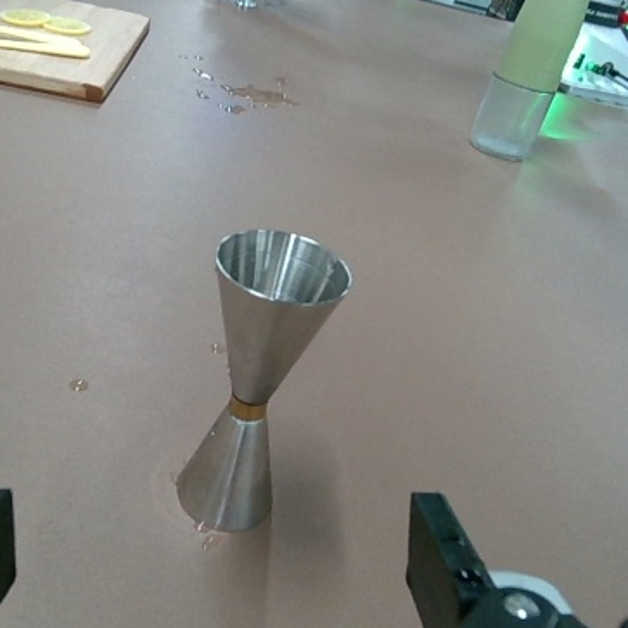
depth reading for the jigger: 9.6 in.
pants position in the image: Not visible.
